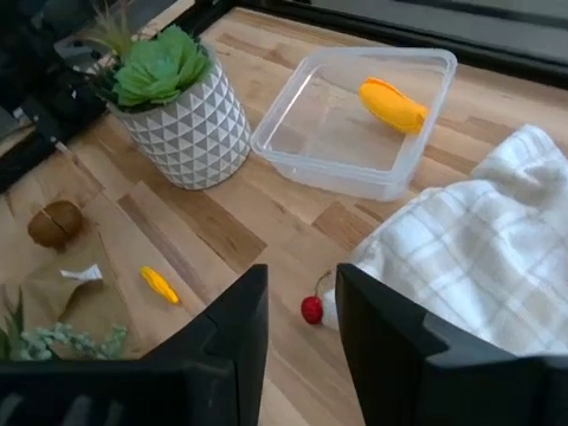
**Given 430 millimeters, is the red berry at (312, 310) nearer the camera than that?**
Yep.

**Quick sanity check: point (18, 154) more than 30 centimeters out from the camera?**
Yep.

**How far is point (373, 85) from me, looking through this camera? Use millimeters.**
426 millimeters.

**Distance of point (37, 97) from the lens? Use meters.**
0.615 meters.

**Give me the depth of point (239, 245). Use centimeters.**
40.9 centimeters.

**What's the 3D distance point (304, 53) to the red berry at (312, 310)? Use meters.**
0.403 meters.

